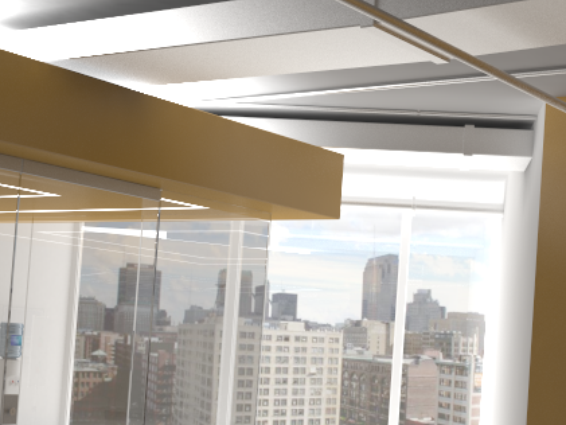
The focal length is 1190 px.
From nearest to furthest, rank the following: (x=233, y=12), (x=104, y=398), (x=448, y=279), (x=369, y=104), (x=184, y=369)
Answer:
(x=233, y=12) → (x=104, y=398) → (x=184, y=369) → (x=369, y=104) → (x=448, y=279)

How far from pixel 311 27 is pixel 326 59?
0.79m

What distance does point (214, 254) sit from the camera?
1192cm

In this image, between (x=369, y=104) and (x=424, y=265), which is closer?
(x=369, y=104)

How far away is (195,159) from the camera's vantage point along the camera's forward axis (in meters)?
11.0

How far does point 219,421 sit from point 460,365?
846 cm

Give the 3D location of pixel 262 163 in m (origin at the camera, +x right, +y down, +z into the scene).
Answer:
(-0.20, -0.48, 11.76)

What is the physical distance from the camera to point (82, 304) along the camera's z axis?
10469 mm

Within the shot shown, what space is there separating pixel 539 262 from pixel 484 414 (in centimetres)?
724

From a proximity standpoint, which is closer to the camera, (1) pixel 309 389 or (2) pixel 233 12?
(2) pixel 233 12

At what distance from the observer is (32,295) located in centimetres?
1001

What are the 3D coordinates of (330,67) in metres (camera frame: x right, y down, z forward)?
(0.36, -1.10, 9.22)

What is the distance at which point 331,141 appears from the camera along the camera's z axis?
13264 mm

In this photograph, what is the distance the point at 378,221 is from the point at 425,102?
7.66 m

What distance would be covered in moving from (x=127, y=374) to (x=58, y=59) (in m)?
3.00

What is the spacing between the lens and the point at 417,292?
19830 mm

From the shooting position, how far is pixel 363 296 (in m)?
19.9

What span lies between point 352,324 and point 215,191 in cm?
907

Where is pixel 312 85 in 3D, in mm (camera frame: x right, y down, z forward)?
(294, -1262, 12039)

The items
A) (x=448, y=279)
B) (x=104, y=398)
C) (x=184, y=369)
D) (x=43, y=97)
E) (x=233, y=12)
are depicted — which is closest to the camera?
(x=233, y=12)

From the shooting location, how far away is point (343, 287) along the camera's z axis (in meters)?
20.0

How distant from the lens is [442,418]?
19.5 meters
